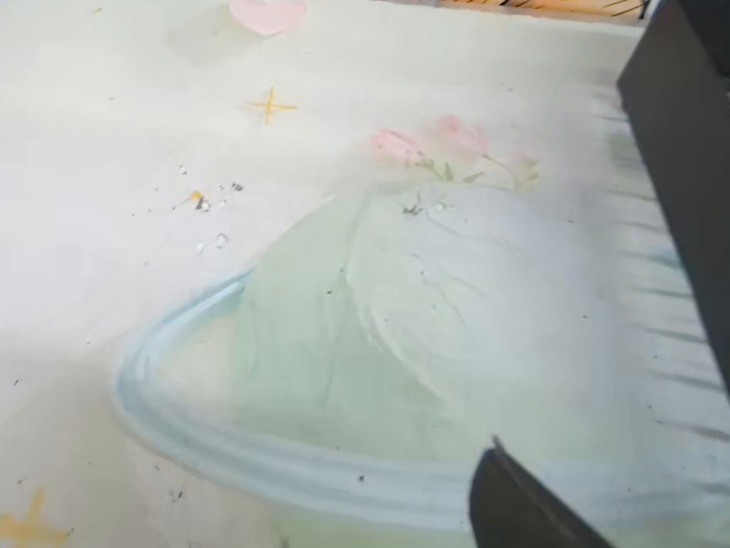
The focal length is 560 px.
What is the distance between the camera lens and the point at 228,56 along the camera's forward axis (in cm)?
32.2

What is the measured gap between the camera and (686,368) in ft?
0.843

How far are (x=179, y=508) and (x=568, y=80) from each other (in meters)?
0.302

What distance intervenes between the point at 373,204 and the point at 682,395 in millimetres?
125

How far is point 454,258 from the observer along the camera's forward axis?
266 millimetres

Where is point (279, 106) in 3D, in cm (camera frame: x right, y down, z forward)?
(-4.6, -8.6, 30.3)

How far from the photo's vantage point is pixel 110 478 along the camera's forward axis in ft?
0.598

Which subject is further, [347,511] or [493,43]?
[493,43]

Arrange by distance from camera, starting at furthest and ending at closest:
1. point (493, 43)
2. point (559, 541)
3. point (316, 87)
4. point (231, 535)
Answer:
point (493, 43), point (316, 87), point (231, 535), point (559, 541)

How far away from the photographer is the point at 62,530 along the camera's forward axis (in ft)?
0.560

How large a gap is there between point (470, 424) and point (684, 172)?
0.128 m

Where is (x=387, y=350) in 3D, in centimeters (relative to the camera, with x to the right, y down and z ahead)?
(0.6, 2.6, 23.3)

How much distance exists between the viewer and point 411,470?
0.210 metres

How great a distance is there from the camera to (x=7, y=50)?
0.952 feet

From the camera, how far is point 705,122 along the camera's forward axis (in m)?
0.251

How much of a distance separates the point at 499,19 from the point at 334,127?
0.161 m

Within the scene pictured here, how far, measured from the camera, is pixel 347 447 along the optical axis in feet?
0.685

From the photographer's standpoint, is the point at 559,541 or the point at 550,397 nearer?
the point at 559,541

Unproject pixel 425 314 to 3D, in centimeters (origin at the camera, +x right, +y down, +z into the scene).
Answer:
(2.1, 1.3, 24.6)

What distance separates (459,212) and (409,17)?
16.4 cm

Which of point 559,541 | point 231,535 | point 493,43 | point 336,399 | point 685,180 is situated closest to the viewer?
point 559,541

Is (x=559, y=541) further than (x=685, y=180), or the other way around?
(x=685, y=180)

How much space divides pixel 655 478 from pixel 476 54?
228 mm
